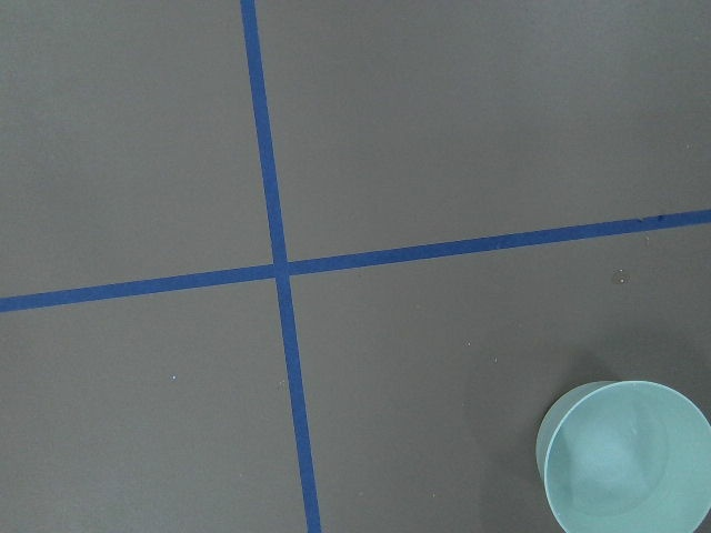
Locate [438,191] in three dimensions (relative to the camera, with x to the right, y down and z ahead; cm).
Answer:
(6.1, -5.7, 37.8)

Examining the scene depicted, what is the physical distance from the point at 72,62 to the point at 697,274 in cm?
48.4

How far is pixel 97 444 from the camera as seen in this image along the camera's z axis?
373mm

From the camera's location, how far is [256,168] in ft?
1.223

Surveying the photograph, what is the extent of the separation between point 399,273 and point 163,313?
0.173 meters

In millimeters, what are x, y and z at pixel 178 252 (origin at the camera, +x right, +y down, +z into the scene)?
(-128, -12, 372)

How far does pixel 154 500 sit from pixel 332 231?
0.772 ft

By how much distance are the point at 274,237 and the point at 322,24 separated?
0.515 feet

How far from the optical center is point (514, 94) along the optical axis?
0.379 metres

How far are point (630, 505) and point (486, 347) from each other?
0.159 metres

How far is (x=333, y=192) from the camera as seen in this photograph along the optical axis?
1.231 feet

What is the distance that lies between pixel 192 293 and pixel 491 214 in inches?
8.88

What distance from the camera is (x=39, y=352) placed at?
37.0 cm

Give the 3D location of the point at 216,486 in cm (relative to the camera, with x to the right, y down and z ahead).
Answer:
(-10.2, 16.0, 37.7)

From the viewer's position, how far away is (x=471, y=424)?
1.259 ft

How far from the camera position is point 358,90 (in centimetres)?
37.4

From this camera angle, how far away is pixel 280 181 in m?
0.374

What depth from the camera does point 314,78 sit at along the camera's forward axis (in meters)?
0.372
